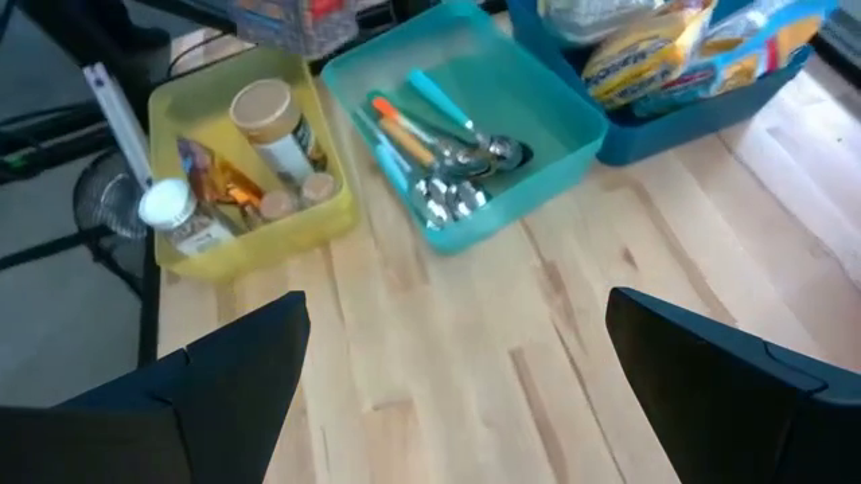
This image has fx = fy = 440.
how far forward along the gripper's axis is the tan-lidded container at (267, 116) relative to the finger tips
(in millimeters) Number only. 302
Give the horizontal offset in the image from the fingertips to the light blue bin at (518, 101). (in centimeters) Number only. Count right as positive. 9.0
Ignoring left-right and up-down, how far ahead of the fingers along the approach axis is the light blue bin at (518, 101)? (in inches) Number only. 16.1
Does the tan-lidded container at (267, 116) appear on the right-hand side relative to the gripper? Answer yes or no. no
